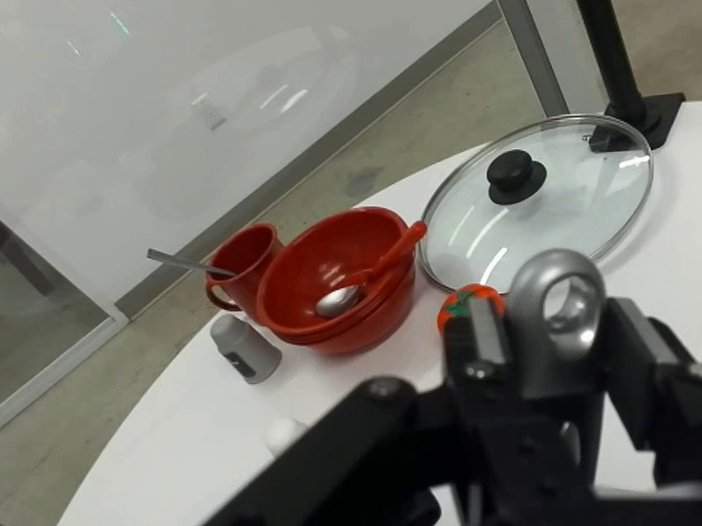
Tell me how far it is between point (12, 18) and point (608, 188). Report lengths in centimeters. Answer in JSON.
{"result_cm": 227.2}
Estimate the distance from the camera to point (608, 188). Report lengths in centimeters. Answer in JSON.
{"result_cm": 61.0}
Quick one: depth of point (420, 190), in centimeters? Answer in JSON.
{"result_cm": 80.8}
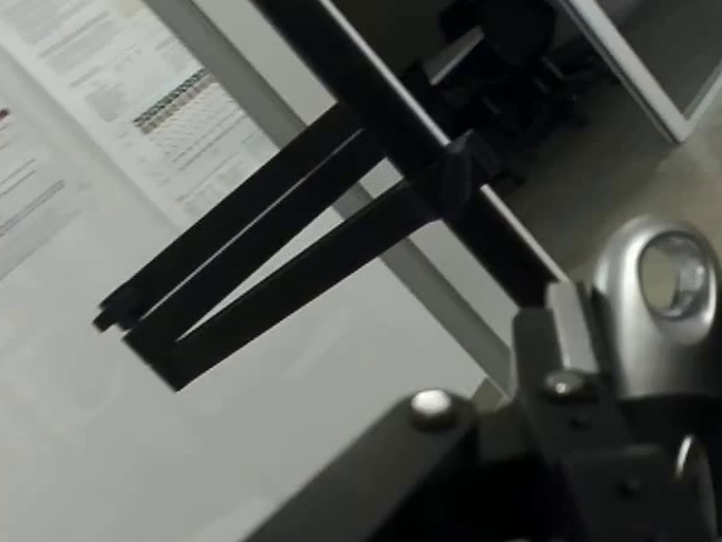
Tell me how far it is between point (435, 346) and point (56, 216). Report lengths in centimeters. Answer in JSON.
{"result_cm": 111.6}
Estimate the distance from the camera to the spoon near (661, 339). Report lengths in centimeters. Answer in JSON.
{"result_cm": 15.1}
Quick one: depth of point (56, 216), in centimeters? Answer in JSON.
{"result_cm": 252.8}
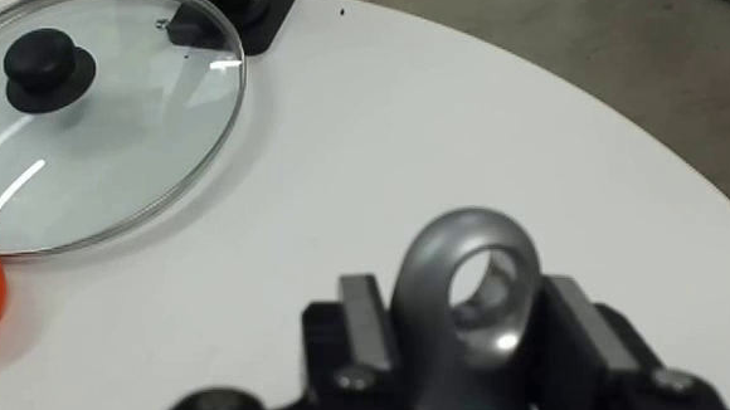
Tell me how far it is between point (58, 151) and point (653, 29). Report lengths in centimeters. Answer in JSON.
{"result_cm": 148.9}
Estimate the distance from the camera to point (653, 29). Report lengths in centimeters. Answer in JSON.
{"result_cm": 185.3}
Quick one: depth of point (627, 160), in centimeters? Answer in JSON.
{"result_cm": 55.4}
